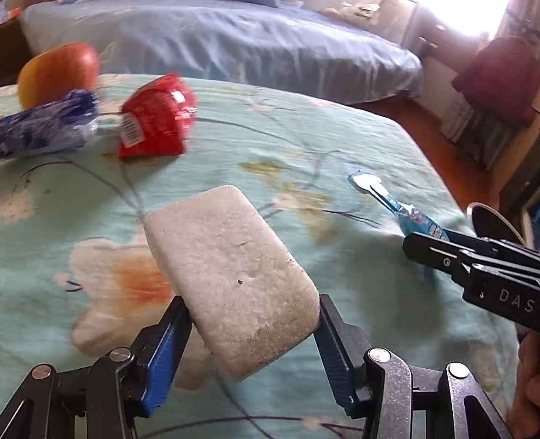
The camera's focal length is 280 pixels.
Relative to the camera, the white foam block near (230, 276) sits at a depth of 10.4 cm.
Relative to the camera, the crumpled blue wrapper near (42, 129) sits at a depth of 15.3 cm.
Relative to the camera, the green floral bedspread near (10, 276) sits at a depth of 11.2 cm.
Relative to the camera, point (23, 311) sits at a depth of 10.3 cm.
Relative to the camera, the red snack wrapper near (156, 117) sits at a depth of 19.1 cm.
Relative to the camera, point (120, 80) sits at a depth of 28.7 cm.
